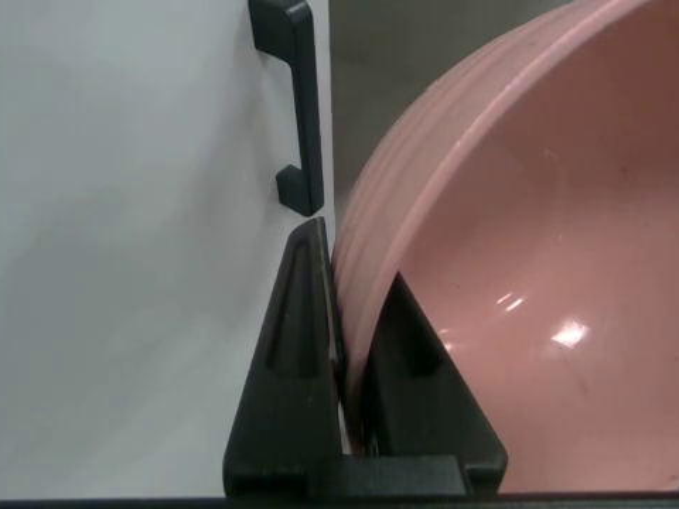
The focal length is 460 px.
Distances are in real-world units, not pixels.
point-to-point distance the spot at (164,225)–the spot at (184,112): 5cm
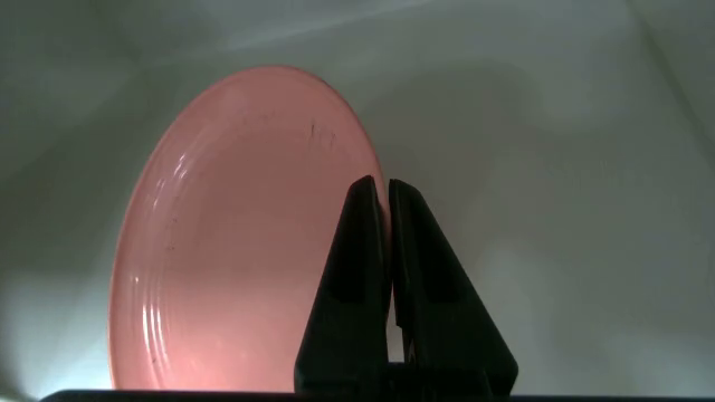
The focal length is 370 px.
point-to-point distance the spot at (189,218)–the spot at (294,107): 9cm
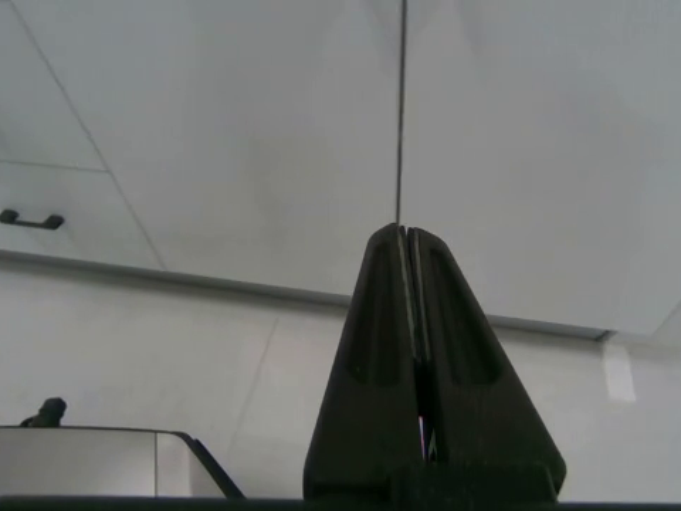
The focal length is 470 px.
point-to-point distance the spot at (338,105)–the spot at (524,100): 20cm
